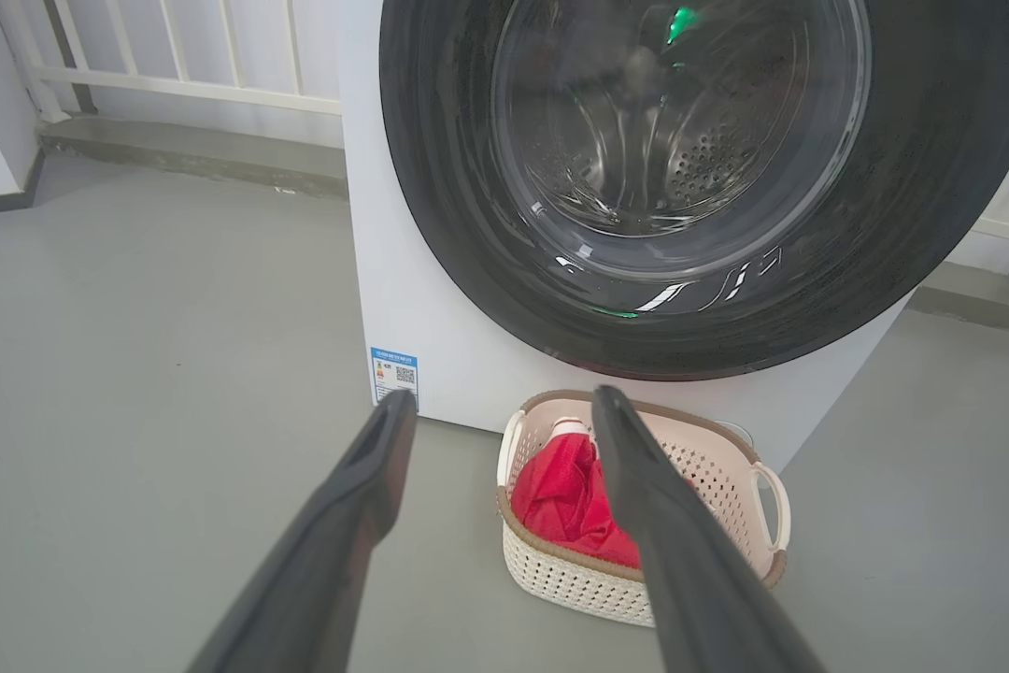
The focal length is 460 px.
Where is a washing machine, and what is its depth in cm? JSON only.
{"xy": [672, 183], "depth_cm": 46.6}
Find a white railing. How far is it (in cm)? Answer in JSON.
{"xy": [44, 73], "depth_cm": 126.2}
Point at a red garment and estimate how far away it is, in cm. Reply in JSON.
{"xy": [560, 498], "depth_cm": 50.4}
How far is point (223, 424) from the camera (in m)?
0.66
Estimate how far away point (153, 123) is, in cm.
142.7
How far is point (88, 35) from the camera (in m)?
1.25
